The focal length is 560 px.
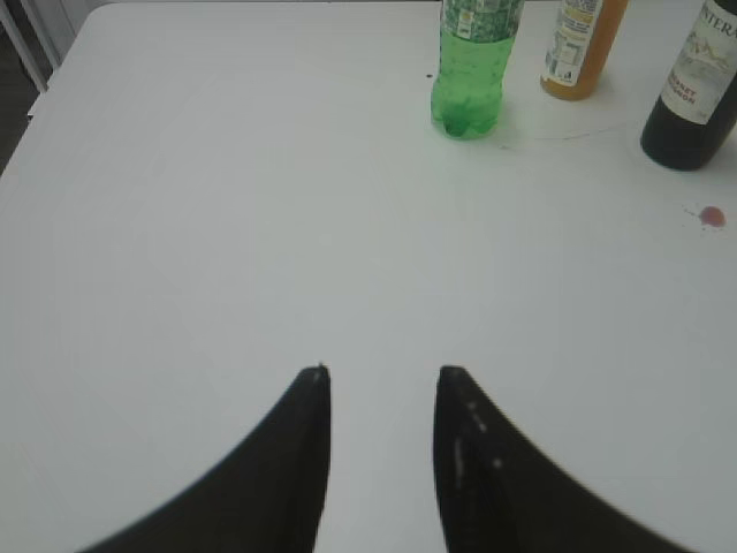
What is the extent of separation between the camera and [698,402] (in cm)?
32.4

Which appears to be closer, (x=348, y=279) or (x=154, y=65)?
(x=348, y=279)

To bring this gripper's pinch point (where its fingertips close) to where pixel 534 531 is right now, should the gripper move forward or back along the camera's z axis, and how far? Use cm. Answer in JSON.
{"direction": "back", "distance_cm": 5.6}

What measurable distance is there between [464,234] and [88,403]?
25.3 cm

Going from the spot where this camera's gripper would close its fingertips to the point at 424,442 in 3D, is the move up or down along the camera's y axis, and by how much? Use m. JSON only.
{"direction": "down", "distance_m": 0.064}

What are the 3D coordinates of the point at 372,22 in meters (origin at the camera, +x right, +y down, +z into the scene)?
(0.000, -0.237, 0.567)

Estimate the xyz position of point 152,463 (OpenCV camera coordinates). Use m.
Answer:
(-0.110, 0.102, 0.286)

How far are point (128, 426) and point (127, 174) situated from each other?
0.647 ft

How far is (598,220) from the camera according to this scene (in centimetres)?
41.2

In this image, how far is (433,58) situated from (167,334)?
355 mm

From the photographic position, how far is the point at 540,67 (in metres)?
0.53

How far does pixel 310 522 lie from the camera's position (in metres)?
0.09

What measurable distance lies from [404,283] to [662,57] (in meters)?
0.39

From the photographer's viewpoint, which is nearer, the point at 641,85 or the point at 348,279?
the point at 348,279

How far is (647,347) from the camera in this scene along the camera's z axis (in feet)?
1.13

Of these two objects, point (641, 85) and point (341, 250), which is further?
point (641, 85)

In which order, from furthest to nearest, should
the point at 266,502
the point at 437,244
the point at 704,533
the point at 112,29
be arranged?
the point at 112,29
the point at 437,244
the point at 704,533
the point at 266,502

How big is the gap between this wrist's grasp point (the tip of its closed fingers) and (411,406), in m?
0.20

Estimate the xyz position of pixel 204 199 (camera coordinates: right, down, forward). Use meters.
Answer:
(-0.119, -0.043, 0.403)

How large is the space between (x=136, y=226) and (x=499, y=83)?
0.930 ft

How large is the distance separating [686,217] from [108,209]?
41.5cm

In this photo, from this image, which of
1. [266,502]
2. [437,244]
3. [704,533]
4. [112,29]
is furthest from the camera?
[112,29]

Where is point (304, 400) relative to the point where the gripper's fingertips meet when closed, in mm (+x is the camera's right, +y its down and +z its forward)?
(-14, -8, -20)

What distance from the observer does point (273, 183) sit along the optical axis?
16.44 inches

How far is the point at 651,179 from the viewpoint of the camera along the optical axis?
1.456 feet

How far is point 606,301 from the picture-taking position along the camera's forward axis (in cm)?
36.6

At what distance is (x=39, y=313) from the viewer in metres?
0.34
